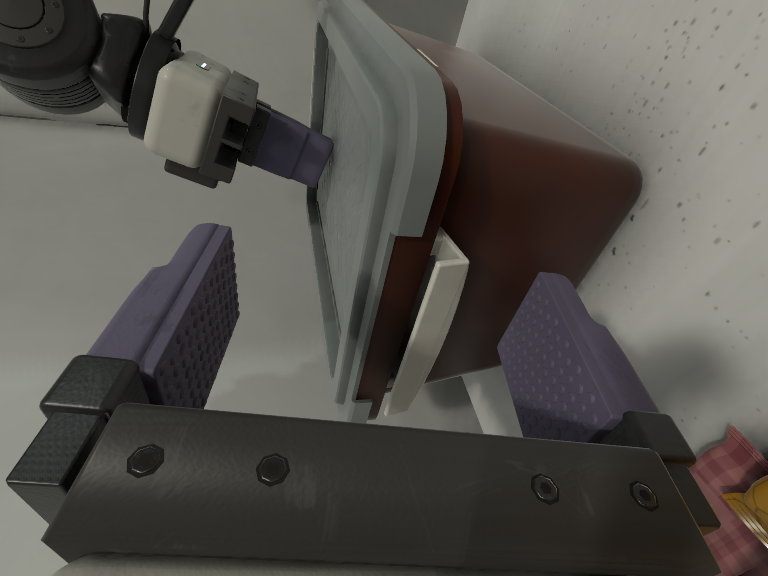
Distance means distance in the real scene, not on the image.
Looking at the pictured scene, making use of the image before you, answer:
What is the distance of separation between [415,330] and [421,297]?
0.068ft

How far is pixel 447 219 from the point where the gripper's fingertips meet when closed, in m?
0.056

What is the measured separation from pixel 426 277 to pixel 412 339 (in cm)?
2.9

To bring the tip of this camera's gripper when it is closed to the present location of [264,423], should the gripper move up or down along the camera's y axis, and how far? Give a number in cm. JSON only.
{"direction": "down", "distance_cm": 2.0}

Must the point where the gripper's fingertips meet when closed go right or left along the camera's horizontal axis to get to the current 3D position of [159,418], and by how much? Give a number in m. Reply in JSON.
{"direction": "left", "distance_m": 0.034}

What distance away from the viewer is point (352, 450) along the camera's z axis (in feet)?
0.204

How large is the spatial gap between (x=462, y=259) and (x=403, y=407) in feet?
0.335

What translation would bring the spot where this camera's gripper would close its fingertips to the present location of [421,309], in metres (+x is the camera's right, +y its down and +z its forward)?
(0.016, 0.007, 0.029)

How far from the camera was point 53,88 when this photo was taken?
22.4cm

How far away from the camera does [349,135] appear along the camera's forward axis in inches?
9.63

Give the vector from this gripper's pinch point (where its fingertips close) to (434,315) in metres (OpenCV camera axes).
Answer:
(0.022, 0.009, 0.034)

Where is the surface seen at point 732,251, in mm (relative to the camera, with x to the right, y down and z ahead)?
(143, -15, 161)

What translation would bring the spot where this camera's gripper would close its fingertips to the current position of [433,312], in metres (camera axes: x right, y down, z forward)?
(0.021, 0.008, 0.032)

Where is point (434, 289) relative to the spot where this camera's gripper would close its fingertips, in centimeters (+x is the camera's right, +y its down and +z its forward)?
(2.0, -0.2, 2.1)

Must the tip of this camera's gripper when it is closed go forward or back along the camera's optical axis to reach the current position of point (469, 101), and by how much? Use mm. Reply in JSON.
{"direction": "forward", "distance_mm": 53}

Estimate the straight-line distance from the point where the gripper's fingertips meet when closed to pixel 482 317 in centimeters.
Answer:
11.4

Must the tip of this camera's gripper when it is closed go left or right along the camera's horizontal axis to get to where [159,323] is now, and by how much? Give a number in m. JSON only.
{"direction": "left", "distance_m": 0.046}

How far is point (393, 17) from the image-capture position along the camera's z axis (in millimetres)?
639

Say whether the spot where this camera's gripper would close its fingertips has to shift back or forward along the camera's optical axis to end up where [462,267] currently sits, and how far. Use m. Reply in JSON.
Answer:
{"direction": "forward", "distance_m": 0.019}

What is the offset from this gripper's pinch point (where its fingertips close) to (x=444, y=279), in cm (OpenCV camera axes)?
(2.4, -0.5, 2.0)
